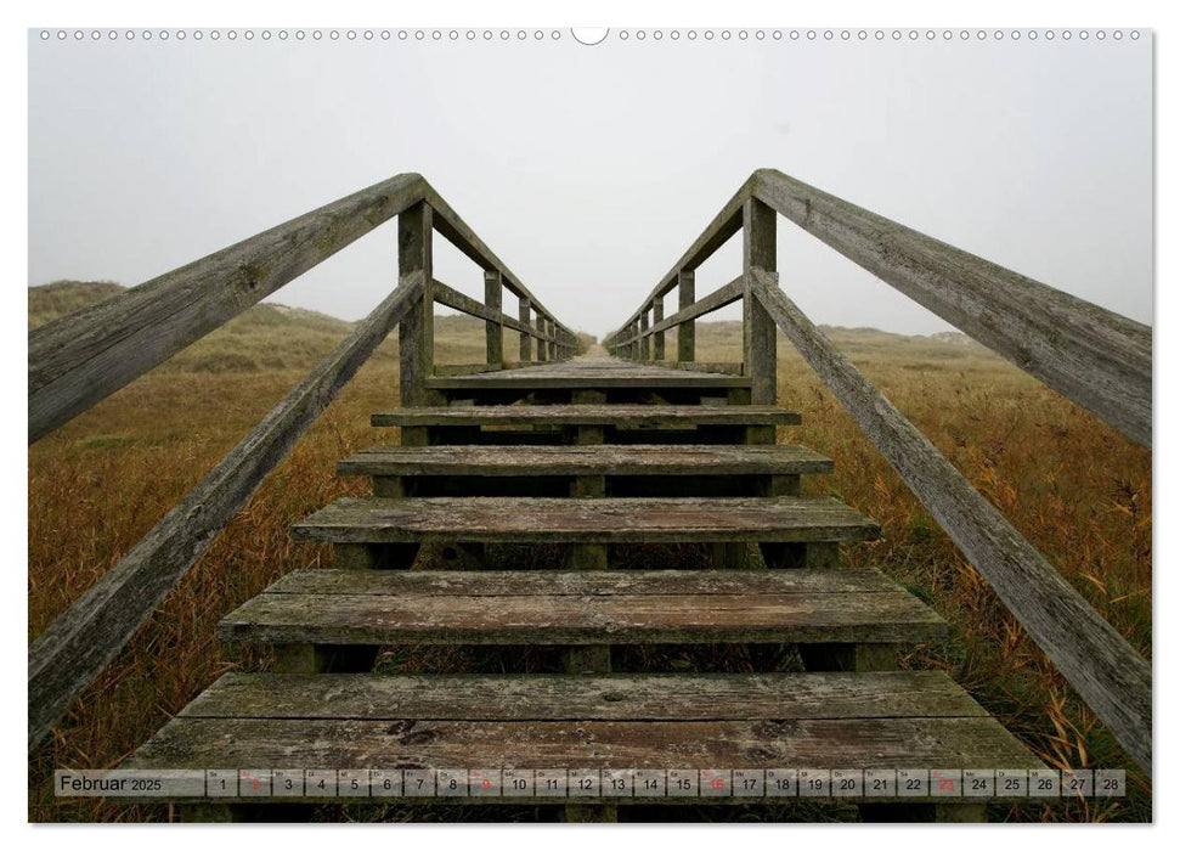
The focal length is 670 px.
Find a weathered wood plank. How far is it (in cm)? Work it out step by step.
Pixel: (587, 740)
Opposite edges: (128, 762), (1039, 762)
Size in pixels = 1039 - 128 = 911 px
Real size ≈ 178.7 cm
Distance from the camera = focal length · real size / size in pixels = 670 · 178.7 / 911 = 131.4 cm
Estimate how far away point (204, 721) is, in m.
1.374
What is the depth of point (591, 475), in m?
2.164
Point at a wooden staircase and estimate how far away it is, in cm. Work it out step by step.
Pixel: (591, 614)
Opposite edges: (241, 607), (941, 621)
Size in pixels = √((941 - 241)² + (621 - 607)²) = 700 px
Real size ≈ 166.4 cm
Distance from the camera = focal length · real size / size in pixels = 670 · 166.4 / 700 = 159.3 cm
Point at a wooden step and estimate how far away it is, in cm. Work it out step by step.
Pixel: (587, 722)
Opposite edges: (135, 751), (1039, 766)
Size in pixels = √((1039 - 135)² + (766 - 751)²) = 904 px
Real size ≈ 184.3 cm
Distance from the camera = focal length · real size / size in pixels = 670 · 184.3 / 904 = 136.6 cm
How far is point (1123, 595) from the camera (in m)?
2.082
